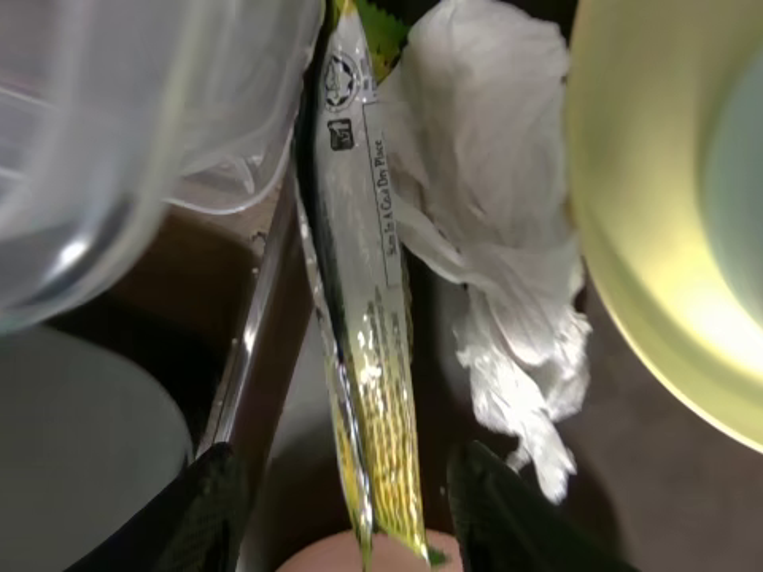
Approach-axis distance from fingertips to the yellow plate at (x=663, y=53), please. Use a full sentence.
To be level with the yellow plate at (x=663, y=53), the gripper must still advance 5.7cm.
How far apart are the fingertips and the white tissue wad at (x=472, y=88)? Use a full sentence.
Measured from the fingertips, the white tissue wad at (x=472, y=88) is 8.3cm away.
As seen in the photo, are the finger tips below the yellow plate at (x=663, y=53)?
Yes.
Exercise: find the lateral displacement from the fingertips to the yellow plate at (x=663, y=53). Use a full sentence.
The sideways correction needed to align the end effector with the yellow plate at (x=663, y=53) is 7.4cm to the right.
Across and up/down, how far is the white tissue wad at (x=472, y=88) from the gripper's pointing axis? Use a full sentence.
To center the white tissue wad at (x=472, y=88) on the tool axis, the gripper moves 2.9cm to the right and 6.2cm up.
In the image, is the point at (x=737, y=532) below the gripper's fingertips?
Yes.
